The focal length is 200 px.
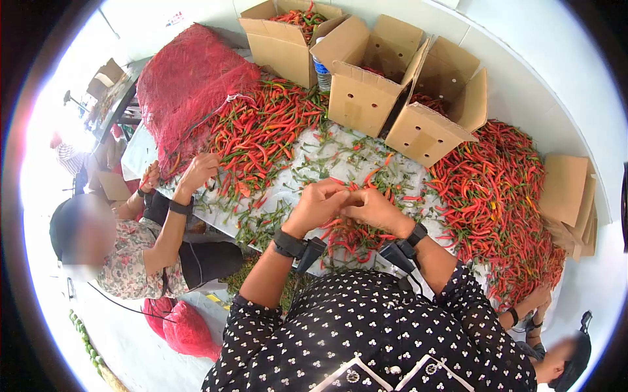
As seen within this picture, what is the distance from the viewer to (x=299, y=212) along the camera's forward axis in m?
0.34

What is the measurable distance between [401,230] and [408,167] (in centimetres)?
27.1

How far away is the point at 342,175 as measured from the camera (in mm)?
514

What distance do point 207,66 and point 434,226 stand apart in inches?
36.32

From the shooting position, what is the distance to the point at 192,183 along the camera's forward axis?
0.41m

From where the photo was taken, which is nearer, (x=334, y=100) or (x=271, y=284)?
(x=271, y=284)

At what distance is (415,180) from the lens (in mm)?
527

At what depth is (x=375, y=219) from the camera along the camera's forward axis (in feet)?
1.13

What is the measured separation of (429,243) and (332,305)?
19.2 cm

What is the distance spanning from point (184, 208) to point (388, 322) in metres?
0.51

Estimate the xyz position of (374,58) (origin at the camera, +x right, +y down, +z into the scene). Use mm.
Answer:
(134, -469, 494)

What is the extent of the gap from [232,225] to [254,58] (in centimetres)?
56.5

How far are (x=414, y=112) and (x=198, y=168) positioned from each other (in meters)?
0.52

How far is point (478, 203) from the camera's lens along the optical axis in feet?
1.46

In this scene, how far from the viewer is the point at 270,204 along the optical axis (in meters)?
0.49

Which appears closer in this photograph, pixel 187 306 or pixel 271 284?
pixel 271 284

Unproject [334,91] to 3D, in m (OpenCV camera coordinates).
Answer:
(0.007, -0.269, 0.409)

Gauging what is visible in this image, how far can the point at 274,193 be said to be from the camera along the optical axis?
0.50m

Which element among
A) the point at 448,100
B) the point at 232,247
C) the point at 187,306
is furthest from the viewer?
the point at 187,306

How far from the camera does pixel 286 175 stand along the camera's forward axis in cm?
50.9

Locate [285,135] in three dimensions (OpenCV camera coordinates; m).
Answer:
(-0.125, -0.195, 0.510)

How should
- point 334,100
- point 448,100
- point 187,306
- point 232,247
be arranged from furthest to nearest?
point 187,306, point 232,247, point 448,100, point 334,100
